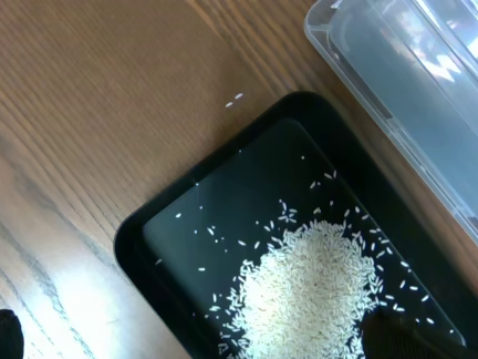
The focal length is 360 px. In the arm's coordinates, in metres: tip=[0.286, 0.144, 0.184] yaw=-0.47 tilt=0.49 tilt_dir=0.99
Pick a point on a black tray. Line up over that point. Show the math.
Black tray: pixel (299, 144)
Where the gripper would land: (174, 251)
Error right in the picture ~ 0.100 m
Error up in the picture ~ 0.086 m
Picture right, in the arm's axes = (cos(yaw), sin(yaw)) = (cos(-0.47), sin(-0.47)) = (0.892, -0.453)
Picture up, in the arm's axes = (-sin(yaw), cos(yaw)) = (0.453, 0.892)
Move = error right * picture right + error up * picture up = 0.100 * (0.892, -0.453) + 0.086 * (0.453, 0.892) = (0.128, 0.031) m
Goal = tip + move = (0.286, 0.144) + (0.128, 0.031) = (0.414, 0.175) m
Distance to move = sqrt(0.128**2 + 0.031**2) = 0.132 m
Lined up already (within 0.02 m)? 0.132 >= 0.02, so no
